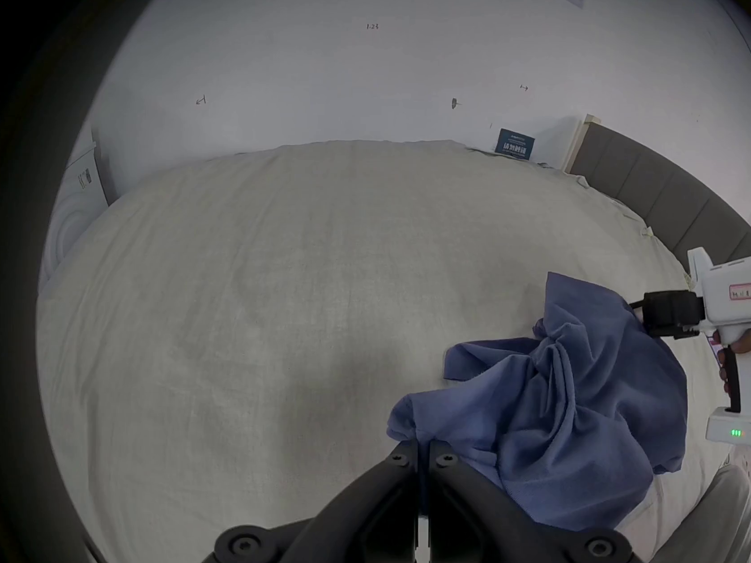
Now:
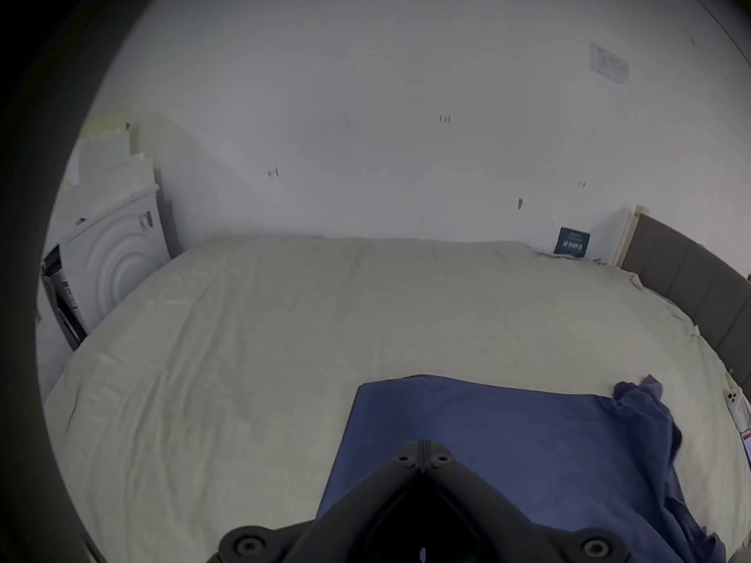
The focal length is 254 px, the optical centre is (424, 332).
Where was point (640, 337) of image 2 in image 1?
[579, 217]
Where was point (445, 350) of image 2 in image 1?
[334, 203]
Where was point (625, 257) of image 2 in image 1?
[573, 163]
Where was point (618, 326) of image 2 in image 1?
[552, 204]
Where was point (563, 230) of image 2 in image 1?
[504, 132]
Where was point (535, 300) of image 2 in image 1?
[455, 175]
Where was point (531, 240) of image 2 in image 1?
[467, 141]
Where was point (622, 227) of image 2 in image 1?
[571, 134]
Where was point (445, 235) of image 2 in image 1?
[374, 137]
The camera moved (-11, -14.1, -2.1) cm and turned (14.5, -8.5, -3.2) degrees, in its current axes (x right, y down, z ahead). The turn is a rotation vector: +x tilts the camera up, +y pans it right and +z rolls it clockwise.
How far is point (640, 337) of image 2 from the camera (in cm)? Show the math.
Match in image 1: (579, 217)
Lens distortion: too large to triangulate
Estimated depth ≈ 50.6 cm
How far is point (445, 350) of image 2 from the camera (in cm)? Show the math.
Match in image 1: (334, 203)
Lens distortion: too large to triangulate
Estimated depth ≈ 42.3 cm
